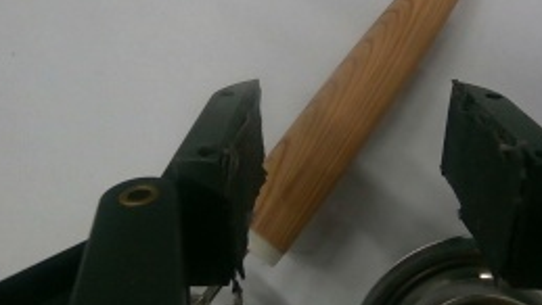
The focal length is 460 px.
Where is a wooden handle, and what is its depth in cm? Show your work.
Position in the image: (310, 155)
Edge pixels: (329, 77), (382, 115)
Apparent size = √((382 − 329)² + (115 − 77)²) = 65 px
True size ≈ 1.9 cm
Depth = focal length × true size ÷ apparent size = 460 × 1.9 ÷ 65 = 13.4 cm
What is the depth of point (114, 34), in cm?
18.9
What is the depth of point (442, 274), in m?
0.115
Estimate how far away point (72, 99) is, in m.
0.180
